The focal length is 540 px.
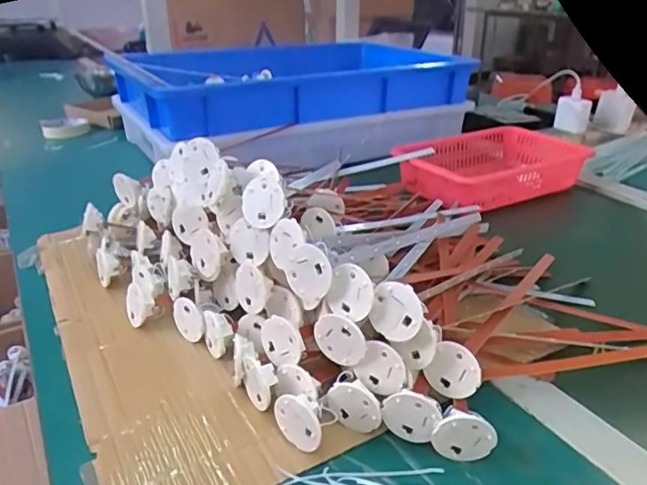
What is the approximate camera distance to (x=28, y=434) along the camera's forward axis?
2.849 feet

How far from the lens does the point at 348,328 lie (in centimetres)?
35.6

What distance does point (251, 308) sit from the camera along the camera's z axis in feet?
1.359

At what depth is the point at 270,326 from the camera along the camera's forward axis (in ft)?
1.290

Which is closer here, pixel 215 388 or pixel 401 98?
pixel 215 388

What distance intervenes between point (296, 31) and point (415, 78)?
64.0 centimetres

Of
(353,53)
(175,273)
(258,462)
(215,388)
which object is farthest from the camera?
(353,53)

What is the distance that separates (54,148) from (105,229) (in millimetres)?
439

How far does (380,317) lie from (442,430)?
0.078m

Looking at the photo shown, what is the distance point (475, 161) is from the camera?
2.774 ft

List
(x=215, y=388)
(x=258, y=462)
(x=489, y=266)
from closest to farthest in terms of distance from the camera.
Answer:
(x=258, y=462), (x=215, y=388), (x=489, y=266)

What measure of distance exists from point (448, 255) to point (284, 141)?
0.326 metres

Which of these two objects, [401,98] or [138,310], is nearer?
[138,310]

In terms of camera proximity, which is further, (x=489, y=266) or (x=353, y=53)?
(x=353, y=53)

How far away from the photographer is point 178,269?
457 mm

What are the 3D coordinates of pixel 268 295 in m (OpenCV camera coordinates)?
(-0.041, 0.040, 0.410)

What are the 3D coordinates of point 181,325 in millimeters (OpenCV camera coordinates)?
(-118, 70, 455)

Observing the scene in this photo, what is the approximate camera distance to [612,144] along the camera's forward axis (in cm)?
87.4

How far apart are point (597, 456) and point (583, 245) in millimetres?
407

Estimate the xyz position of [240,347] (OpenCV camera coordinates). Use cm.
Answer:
(-6.1, 7.7, 39.9)

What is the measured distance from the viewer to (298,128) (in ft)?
2.484

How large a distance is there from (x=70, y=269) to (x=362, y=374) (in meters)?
0.346

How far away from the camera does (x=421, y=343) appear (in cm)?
35.6
